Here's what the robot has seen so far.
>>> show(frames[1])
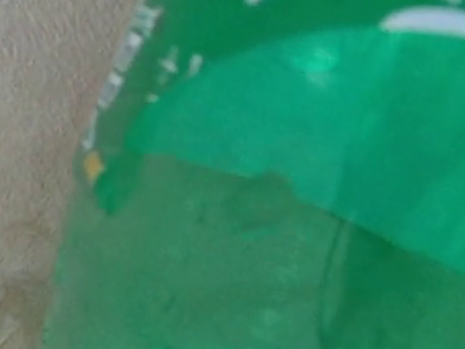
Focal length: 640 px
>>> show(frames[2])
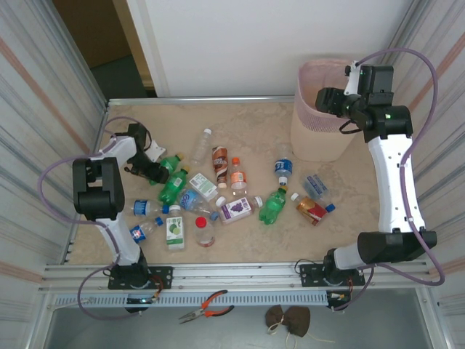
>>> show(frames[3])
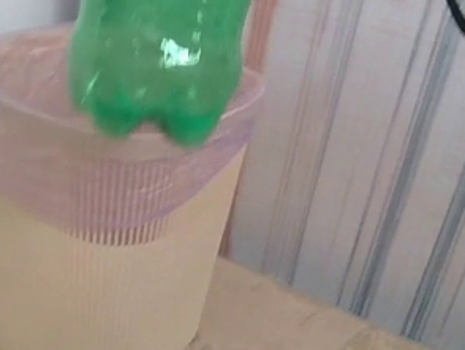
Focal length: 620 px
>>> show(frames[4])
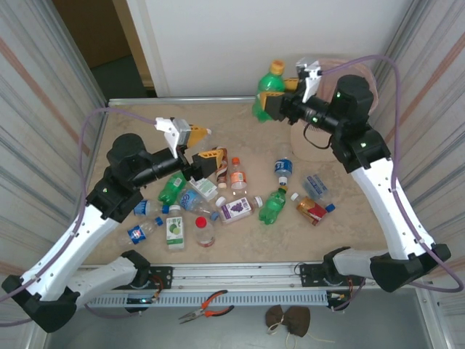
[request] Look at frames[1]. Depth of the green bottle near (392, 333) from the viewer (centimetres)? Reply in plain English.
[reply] The green bottle near (392, 333) appears at a camera distance of 5.9 cm.
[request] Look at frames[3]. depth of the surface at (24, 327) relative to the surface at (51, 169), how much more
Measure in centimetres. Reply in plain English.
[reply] The extra depth of the surface at (24, 327) over the surface at (51, 169) is 10.8 cm.
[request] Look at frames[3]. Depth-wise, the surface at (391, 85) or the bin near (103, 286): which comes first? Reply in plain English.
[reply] Checking the surface at (391, 85) against the bin near (103, 286), the one with less depth is the bin near (103, 286).
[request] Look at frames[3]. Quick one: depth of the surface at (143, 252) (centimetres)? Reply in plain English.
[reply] The z-distance from the camera to the surface at (143, 252) is 50.3 cm.
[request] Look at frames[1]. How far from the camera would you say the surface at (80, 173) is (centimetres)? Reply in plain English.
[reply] The range from the camera to the surface at (80, 173) is 8.8 cm.
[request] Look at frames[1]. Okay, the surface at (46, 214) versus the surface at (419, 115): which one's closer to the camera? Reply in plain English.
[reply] Measured from the camera, the closer of the surface at (46, 214) and the surface at (419, 115) is the surface at (419, 115).
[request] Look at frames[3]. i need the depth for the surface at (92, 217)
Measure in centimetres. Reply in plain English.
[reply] The camera is separated from the surface at (92, 217) by 47.5 cm.
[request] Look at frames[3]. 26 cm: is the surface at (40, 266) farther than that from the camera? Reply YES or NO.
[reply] YES
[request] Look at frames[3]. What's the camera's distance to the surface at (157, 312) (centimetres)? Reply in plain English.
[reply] Seen from the camera, the surface at (157, 312) lies at a depth of 56.7 cm.
